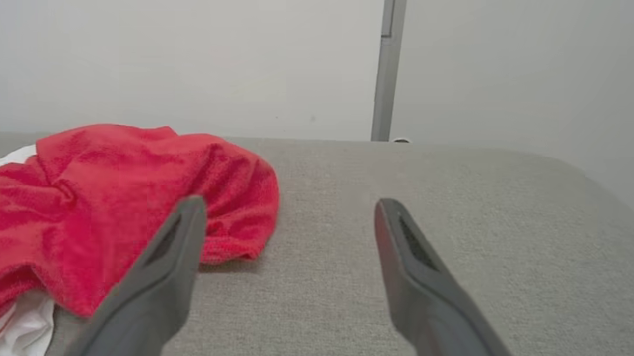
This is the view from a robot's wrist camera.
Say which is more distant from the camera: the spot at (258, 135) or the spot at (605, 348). The spot at (258, 135)
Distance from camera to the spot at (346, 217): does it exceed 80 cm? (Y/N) N
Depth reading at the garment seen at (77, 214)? 26.0 cm
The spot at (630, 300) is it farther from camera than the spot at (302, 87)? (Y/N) N
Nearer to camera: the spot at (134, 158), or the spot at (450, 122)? The spot at (134, 158)
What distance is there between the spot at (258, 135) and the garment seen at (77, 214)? 49.3 cm
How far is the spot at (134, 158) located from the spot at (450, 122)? 60.0 cm
